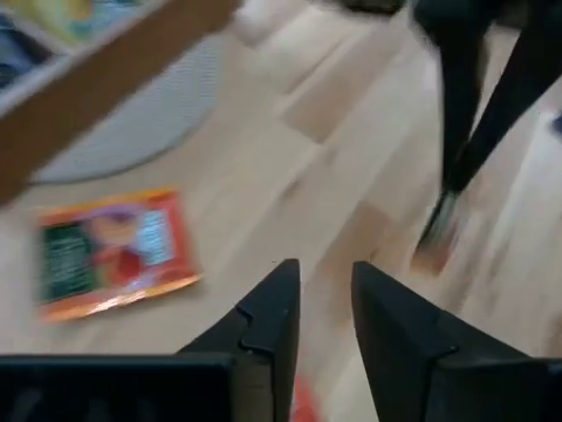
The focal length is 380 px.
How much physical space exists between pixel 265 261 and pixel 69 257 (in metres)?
0.10

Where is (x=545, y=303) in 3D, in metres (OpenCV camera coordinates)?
(0.172, 0.060, 0.237)

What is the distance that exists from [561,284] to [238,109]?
25.3 cm

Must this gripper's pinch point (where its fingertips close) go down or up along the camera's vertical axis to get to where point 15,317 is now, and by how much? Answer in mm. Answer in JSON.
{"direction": "down", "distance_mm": 32}

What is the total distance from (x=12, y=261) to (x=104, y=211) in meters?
0.05

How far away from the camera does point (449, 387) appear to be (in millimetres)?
53

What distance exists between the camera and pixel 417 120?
0.30 metres

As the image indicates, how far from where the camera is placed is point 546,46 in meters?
0.14

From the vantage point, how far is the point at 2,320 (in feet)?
0.62

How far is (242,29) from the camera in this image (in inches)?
12.37

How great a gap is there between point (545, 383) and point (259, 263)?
0.19 metres

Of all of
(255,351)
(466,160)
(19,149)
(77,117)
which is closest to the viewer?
(255,351)

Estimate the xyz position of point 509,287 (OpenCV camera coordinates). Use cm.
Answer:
(14.9, 5.0, 23.9)

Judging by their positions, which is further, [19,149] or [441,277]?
[441,277]

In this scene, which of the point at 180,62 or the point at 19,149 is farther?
the point at 180,62

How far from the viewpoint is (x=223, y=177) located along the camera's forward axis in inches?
9.70

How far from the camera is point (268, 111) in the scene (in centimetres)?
27.7

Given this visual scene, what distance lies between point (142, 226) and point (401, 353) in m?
0.18

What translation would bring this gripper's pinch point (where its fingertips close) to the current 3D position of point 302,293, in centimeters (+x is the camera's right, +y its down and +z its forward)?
(-0.2, 2.7, 10.9)

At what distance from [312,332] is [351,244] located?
0.06 metres

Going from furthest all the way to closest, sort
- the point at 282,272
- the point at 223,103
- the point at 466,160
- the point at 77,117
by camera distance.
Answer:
the point at 223,103, the point at 77,117, the point at 466,160, the point at 282,272

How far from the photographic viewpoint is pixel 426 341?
0.202 feet

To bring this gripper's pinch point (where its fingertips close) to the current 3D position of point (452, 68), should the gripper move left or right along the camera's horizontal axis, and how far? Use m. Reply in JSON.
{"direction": "right", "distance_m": 0.059}

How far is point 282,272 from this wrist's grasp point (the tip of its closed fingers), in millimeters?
21

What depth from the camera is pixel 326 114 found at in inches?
11.20

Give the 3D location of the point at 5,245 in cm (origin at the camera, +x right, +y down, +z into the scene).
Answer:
(-14.7, 1.8, 20.7)

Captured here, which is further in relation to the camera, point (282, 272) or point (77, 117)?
point (77, 117)
